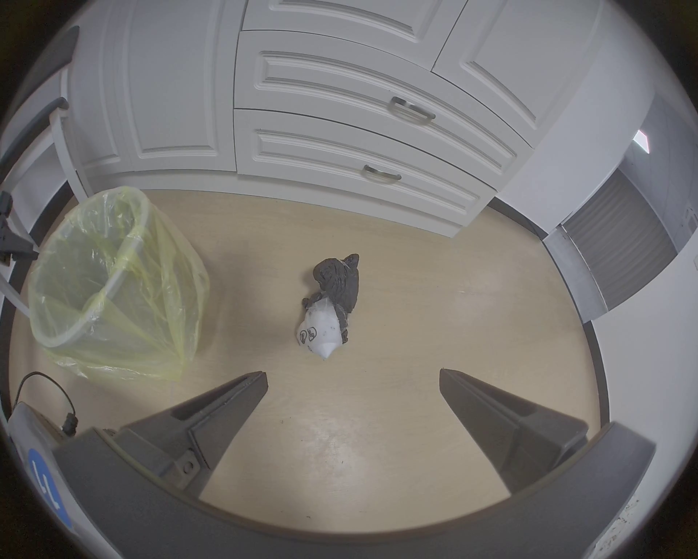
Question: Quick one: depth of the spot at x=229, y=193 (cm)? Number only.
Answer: 50.6

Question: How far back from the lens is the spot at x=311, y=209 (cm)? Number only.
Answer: 56.2

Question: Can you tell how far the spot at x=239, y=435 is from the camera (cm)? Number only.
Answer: 23.3

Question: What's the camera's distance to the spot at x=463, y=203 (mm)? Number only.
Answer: 552

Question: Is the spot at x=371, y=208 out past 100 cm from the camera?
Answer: No.

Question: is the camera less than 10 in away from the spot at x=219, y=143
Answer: No.

